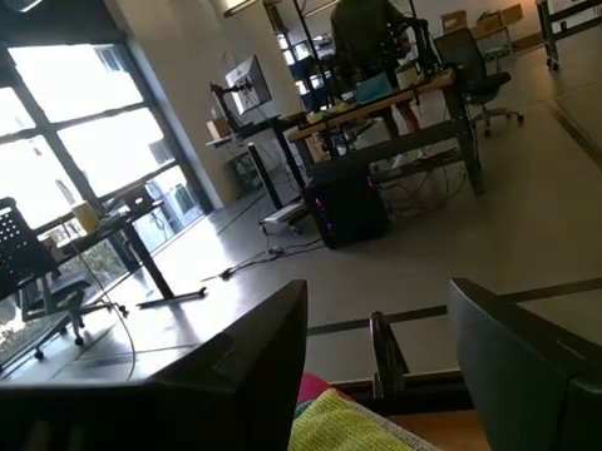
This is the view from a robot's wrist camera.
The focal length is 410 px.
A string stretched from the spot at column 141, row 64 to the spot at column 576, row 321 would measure 5.3 m.
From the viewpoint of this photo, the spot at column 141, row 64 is 5.2 m away.
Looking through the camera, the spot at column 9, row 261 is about 2.3 m away.
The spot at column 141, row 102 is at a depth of 5.3 m.
